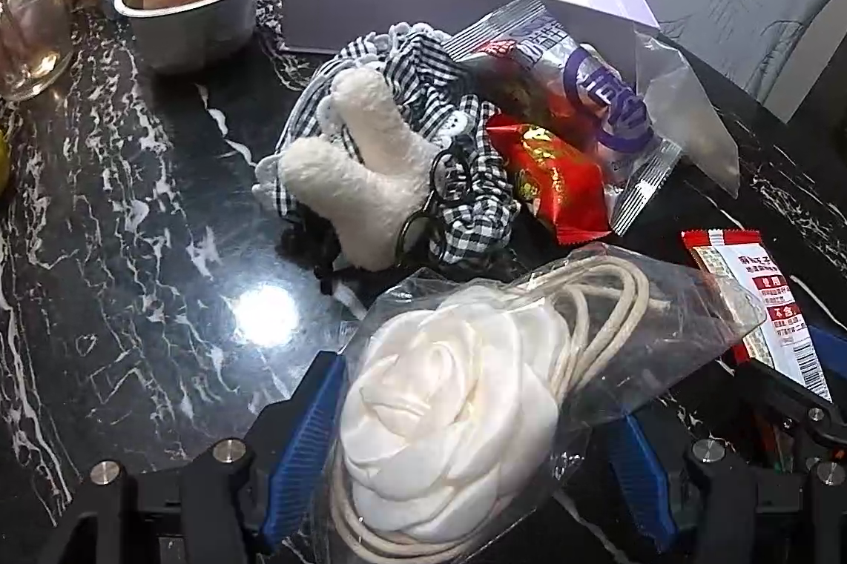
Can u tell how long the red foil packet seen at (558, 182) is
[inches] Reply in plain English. It measures roughly 2.6 inches.
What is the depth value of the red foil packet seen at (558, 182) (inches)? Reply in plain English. It's roughly 6.6 inches from the lens.
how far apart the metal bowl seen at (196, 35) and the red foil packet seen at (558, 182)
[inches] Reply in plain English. I'd say 8.1 inches.
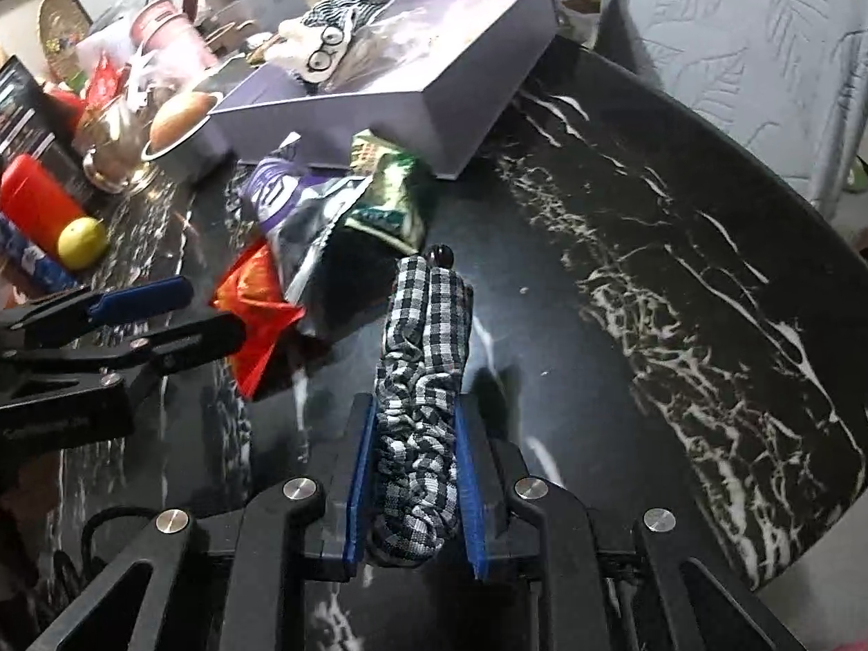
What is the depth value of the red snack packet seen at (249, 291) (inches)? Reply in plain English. It's roughly 7.5 inches from the lens.
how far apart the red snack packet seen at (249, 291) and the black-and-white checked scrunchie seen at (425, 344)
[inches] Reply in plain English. I'd say 4.3 inches.
